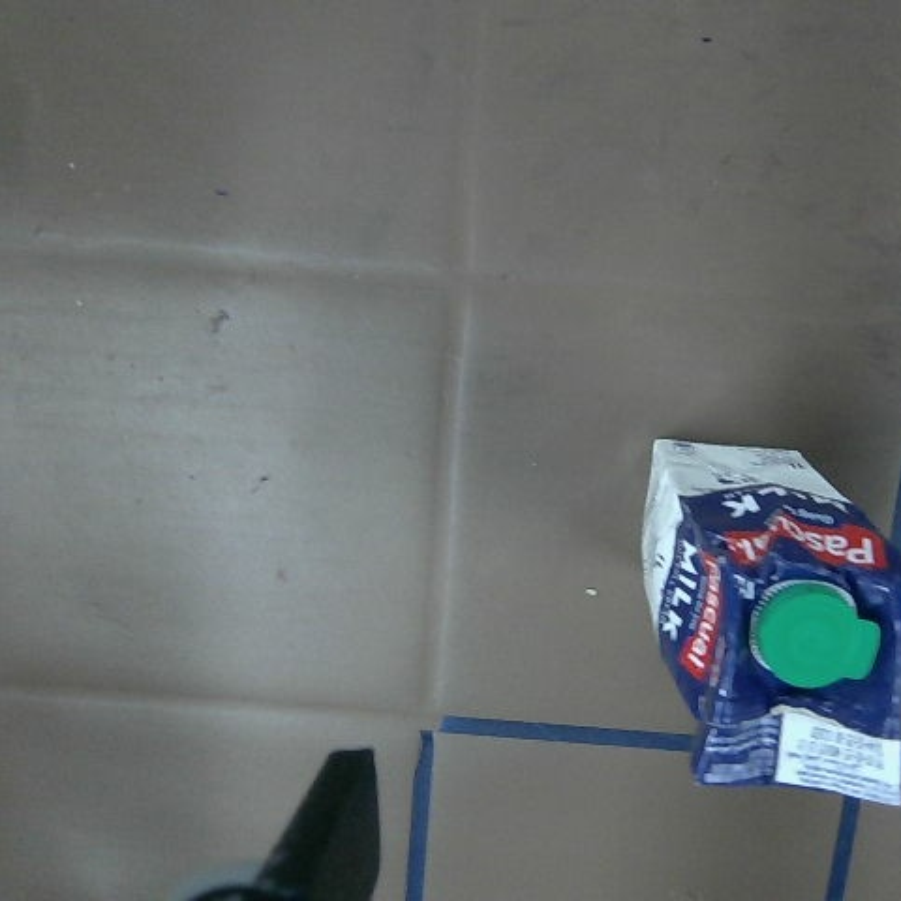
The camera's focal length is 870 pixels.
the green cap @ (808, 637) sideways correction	0.057 m to the right
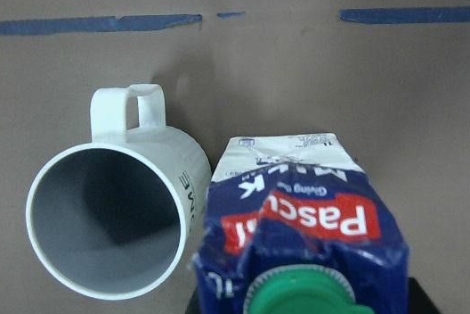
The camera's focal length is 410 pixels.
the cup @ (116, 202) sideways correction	0.126 m to the left
